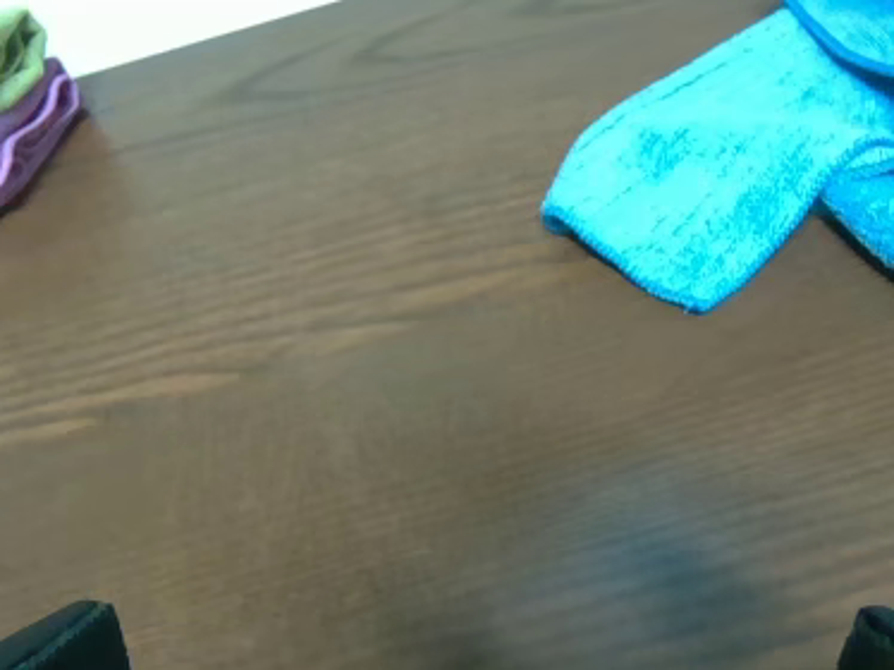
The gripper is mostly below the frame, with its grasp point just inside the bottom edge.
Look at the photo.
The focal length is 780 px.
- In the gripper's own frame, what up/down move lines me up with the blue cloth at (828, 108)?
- Up: 2.8 centimeters.
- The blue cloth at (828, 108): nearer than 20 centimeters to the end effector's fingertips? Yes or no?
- No.
